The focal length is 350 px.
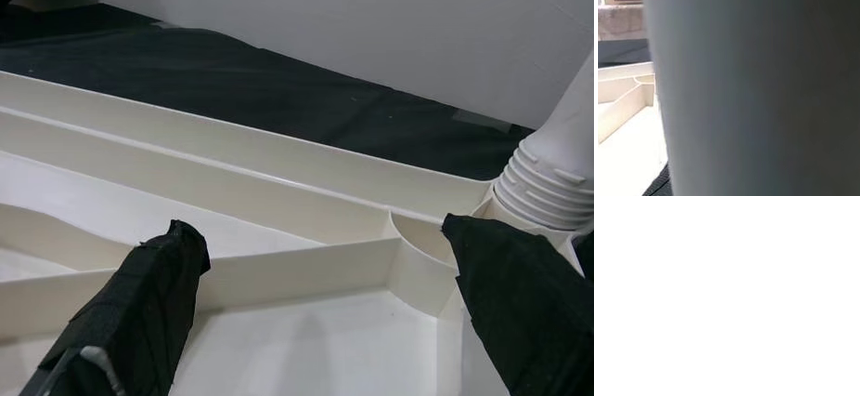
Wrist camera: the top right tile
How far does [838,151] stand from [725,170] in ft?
0.055

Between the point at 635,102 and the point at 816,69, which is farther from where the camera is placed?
the point at 635,102

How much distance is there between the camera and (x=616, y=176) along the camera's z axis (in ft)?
1.111

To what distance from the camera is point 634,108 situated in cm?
44.1

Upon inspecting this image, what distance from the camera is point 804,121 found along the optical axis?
0.144ft

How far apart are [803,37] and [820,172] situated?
0.019 m

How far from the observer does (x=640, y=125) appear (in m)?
0.418

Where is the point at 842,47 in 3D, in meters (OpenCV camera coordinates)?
(0.013, -0.006, 0.039)

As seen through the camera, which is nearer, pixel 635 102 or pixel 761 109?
pixel 761 109

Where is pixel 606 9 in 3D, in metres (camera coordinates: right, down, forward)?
(-0.427, -0.312, 1.225)

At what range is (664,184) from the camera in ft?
0.270

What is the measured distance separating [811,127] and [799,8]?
15mm

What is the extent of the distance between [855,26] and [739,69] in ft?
0.049

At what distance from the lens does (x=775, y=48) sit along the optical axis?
0.041m

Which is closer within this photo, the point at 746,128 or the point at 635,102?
the point at 746,128

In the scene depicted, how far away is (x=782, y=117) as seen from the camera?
0.045 m

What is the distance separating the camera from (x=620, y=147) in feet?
1.252

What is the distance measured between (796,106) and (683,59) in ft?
0.055

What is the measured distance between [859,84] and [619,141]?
0.378 m

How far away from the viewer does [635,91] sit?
0.451 metres

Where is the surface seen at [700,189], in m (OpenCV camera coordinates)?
(-0.004, 0.015, 0.056)
